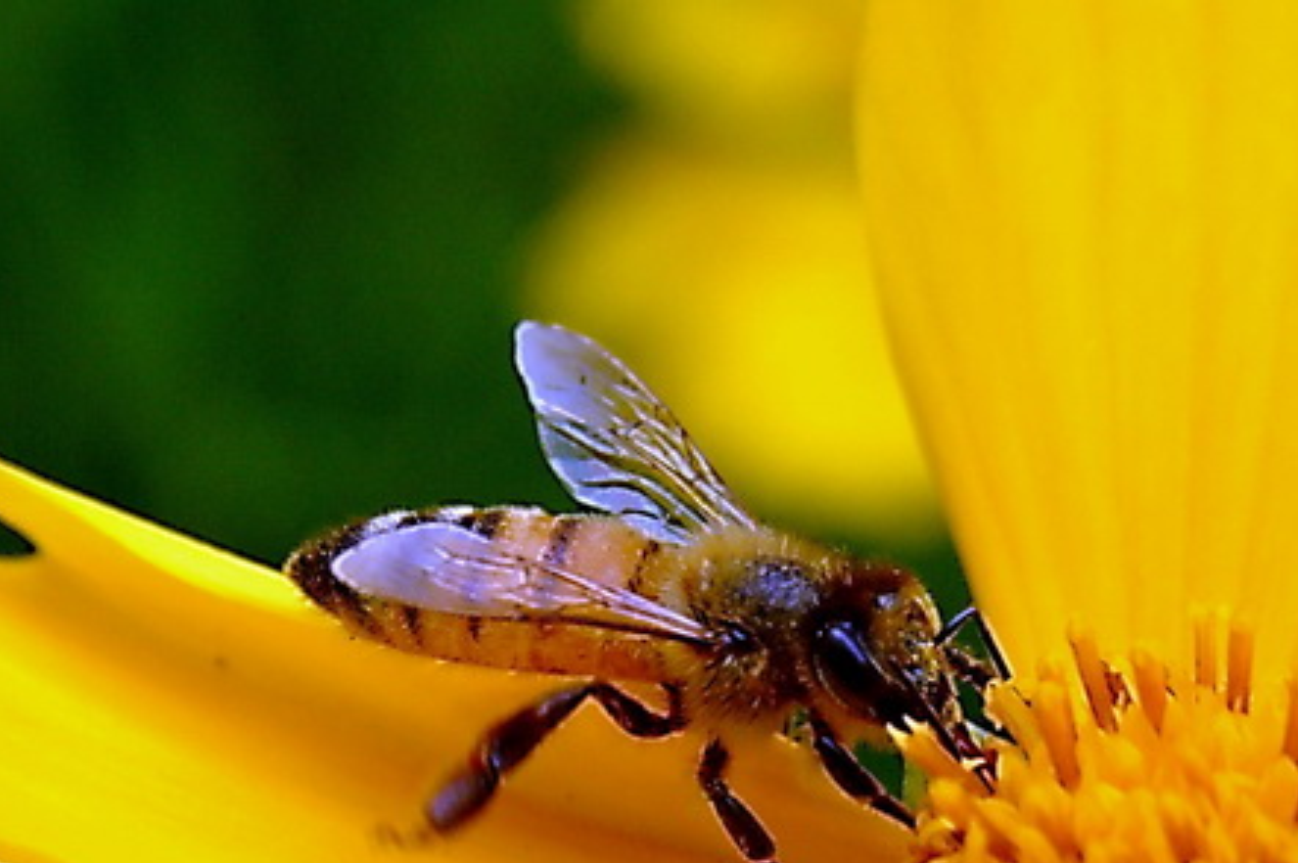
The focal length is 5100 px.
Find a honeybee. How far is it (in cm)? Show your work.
Pixel: (650, 612)
Opposite edges: (321, 535), (973, 735)
Apparent size = √((973 - 321)² + (735 - 535)²) = 682 px
Physical size ≈ 1.4 cm
Distance = focal length · physical size / apparent size = 5100 · 1.4 / 682 = 10.5 cm
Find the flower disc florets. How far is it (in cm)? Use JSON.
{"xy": [1176, 861], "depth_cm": 9.9}
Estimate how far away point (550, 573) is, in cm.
10.5
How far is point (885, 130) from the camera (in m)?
0.110
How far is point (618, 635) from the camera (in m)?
0.107
